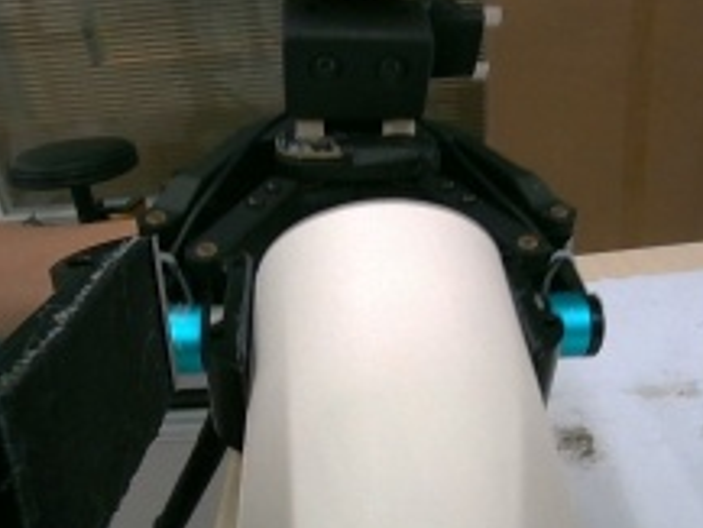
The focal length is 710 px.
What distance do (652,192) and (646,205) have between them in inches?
1.64

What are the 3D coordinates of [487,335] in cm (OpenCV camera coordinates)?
(2.3, 1.2, 11.5)

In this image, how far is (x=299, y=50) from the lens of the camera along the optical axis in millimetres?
204

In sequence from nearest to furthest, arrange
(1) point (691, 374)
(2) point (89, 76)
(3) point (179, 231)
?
(3) point (179, 231), (1) point (691, 374), (2) point (89, 76)

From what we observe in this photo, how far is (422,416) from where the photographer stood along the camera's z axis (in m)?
0.100

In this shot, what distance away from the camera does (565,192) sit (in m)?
2.038

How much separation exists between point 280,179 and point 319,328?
94mm

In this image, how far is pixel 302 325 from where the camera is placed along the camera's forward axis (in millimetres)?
119

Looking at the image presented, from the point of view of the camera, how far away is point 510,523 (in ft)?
0.295

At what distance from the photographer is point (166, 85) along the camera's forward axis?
2.492 meters

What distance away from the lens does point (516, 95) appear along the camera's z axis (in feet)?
6.330

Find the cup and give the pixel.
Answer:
(390, 442)

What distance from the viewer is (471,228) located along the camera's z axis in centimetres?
13.7

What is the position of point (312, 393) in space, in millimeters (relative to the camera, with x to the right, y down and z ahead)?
(-6, 20, 108)

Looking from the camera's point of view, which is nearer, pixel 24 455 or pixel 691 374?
pixel 24 455

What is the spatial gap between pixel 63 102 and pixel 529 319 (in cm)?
263.0

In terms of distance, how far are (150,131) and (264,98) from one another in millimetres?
419

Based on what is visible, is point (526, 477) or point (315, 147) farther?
point (315, 147)
